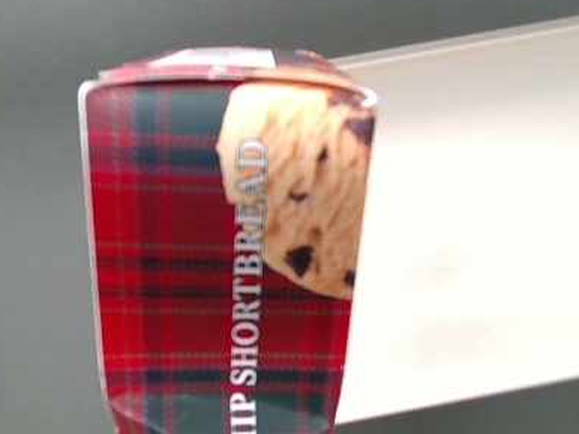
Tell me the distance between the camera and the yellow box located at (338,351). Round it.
not in frame
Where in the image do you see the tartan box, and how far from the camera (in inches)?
(222,343), 3 inches
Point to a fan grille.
not visible
